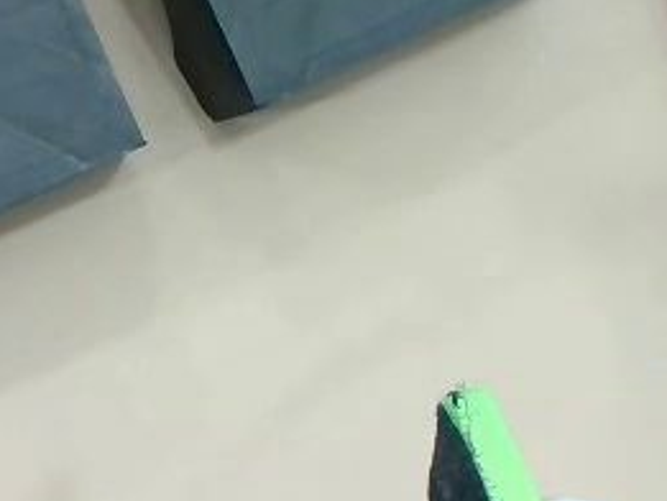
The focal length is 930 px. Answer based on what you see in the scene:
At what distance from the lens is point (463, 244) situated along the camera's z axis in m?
0.481

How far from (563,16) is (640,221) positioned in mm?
127

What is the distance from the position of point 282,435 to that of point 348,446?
33mm

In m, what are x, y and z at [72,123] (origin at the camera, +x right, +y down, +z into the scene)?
(-0.108, -0.053, 0.372)

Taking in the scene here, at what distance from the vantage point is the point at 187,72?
1.475ft

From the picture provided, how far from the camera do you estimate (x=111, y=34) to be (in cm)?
44.9

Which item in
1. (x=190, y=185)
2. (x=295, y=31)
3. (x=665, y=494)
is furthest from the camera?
(x=665, y=494)

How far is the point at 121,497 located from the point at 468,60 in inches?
11.54

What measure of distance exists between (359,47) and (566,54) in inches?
6.38

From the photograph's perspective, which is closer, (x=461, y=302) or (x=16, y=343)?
(x=16, y=343)

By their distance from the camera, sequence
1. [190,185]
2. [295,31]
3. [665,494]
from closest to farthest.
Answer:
[295,31]
[190,185]
[665,494]

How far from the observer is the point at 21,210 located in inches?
16.60

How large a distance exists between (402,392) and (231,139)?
15.2 cm

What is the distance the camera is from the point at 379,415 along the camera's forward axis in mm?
452

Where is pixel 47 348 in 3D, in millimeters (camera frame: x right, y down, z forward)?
(-132, 47, 415)

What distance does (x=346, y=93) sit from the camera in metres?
0.478

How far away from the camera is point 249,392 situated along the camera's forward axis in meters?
0.437

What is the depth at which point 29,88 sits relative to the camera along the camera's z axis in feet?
1.195

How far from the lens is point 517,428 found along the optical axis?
471mm

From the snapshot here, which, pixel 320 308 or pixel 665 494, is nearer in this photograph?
pixel 320 308

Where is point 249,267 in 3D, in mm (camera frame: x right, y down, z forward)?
(-41, 8, 448)

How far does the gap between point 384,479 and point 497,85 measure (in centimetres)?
21.9

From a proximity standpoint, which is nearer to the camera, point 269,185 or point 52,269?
point 52,269
